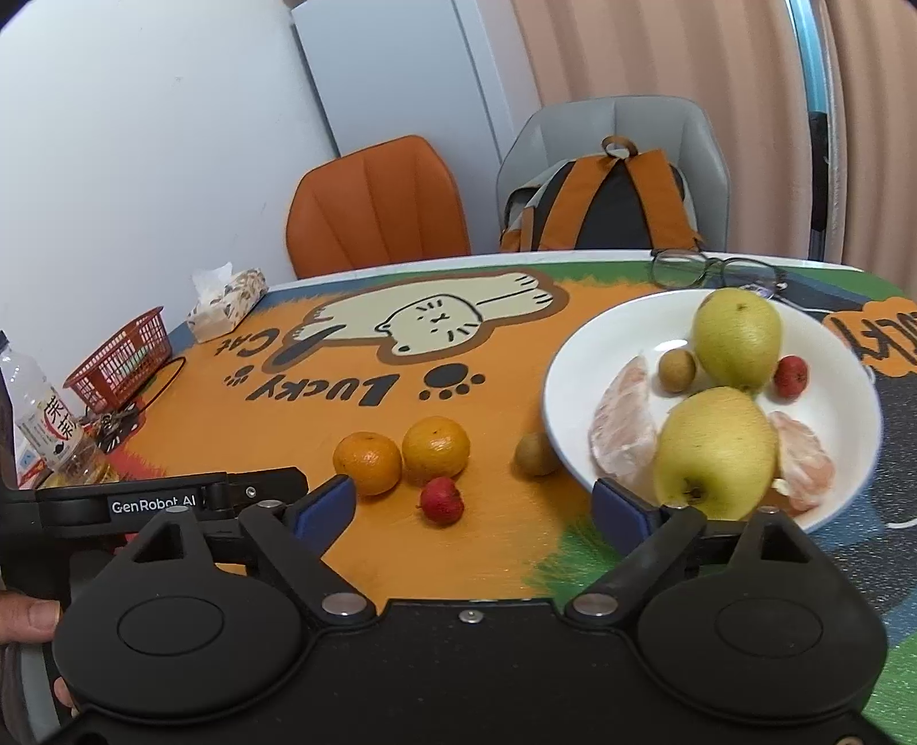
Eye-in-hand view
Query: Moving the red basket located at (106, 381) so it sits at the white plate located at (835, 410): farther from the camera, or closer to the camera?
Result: closer
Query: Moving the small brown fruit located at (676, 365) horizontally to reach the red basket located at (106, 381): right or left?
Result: left
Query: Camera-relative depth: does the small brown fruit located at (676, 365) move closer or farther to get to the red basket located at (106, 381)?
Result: farther
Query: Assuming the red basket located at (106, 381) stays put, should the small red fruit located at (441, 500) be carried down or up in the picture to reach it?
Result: up
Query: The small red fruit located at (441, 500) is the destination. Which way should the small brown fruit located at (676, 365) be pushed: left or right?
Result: left
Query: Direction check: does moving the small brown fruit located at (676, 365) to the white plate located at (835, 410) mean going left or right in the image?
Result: right
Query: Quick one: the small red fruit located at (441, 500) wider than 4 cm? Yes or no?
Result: no
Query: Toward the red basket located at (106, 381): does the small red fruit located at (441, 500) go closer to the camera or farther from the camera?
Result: farther
